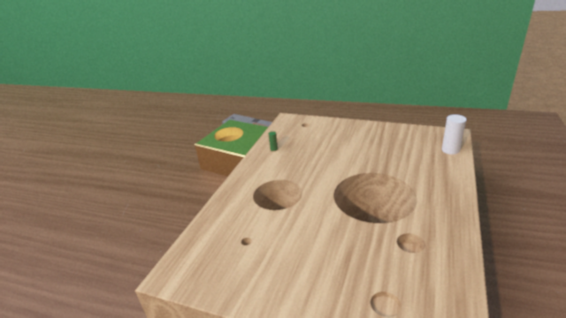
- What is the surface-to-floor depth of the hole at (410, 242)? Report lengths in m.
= 0.008
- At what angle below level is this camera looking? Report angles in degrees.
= 32
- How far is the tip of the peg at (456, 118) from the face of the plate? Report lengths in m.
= 0.025
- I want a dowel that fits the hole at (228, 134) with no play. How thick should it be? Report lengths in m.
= 0.029
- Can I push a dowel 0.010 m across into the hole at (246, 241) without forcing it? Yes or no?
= no
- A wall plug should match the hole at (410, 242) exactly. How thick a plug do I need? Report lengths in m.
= 0.015
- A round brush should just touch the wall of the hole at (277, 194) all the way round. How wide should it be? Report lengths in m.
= 0.033
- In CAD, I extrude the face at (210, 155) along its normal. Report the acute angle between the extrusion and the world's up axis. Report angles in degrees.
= 90
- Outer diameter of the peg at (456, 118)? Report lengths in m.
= 0.012
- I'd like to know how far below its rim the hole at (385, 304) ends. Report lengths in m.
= 0.004
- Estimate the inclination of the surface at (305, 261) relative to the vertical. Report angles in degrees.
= 90
